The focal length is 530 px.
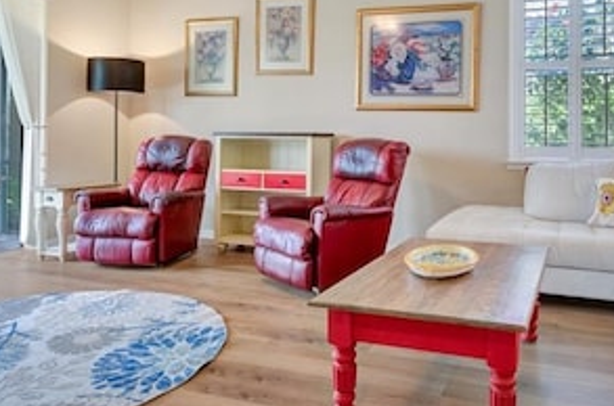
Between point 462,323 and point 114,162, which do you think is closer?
point 462,323

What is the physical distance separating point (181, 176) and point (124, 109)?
1.39 meters

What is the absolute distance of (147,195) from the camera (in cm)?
475

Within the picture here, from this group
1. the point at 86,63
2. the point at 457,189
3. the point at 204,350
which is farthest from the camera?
the point at 86,63

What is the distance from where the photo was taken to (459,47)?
3.99m

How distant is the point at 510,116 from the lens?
3.85m

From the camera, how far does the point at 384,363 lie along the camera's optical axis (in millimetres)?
2527

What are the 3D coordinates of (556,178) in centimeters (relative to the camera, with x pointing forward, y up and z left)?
(341, 17, -171)

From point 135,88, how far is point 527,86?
3.44m

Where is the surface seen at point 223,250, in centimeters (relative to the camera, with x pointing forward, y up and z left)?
(489, -36, 67)

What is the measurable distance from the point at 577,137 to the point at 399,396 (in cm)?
248

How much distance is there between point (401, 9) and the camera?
415 cm

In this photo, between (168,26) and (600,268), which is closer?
(600,268)

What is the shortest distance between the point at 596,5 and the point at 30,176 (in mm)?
4883

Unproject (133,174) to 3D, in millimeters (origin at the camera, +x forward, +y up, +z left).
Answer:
(5363, 320, 1585)

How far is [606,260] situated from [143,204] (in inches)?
141

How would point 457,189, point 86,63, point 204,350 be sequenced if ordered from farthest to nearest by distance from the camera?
point 86,63
point 457,189
point 204,350

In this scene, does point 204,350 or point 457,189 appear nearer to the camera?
point 204,350

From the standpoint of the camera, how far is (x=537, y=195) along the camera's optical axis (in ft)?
11.3

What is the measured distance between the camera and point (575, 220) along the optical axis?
3320mm

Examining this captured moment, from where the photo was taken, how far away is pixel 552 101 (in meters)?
3.70

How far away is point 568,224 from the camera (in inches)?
127

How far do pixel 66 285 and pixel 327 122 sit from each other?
227 cm
